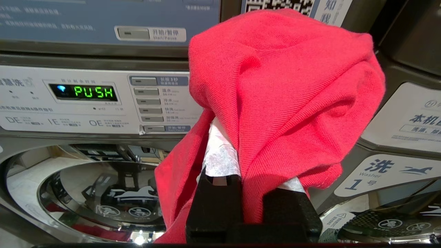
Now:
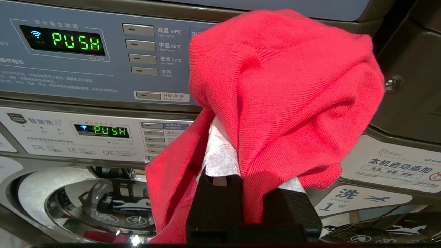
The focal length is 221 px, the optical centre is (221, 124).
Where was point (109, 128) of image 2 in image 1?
[92, 88]
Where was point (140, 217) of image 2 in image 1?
[143, 208]
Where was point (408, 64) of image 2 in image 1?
out of view
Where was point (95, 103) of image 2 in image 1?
[69, 51]
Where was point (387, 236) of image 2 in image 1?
[420, 219]
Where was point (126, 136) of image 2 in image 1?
[114, 98]
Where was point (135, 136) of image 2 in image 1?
[125, 97]
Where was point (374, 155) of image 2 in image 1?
[418, 109]
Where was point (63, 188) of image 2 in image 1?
[57, 177]
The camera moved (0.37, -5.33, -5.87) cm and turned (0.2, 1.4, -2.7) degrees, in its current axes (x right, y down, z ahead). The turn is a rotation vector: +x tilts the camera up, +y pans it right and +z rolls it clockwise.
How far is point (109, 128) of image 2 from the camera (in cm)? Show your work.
Same point in image 1: (92, 88)
Lens distortion: small
With the camera's turn undone = (92, 88) rotated by (-0.2, -1.4, 2.7) degrees = (87, 82)
Disparity in y = 82 - 128 = -46 px
Pixels from centre = 82 - 124 = -42 px
Depth = (focal length * move down - pixels from centre * move ahead) / disparity = (221 * (-5.33) - (-42) * (-5.87)) / (-46) = (-1177.93 - 246.54) / (-46) = -1424.47 / (-46) = 31.0 cm
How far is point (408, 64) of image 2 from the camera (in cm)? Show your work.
Same point in image 1: out of view, so can't triangulate
Depth ≈ 23.6 cm
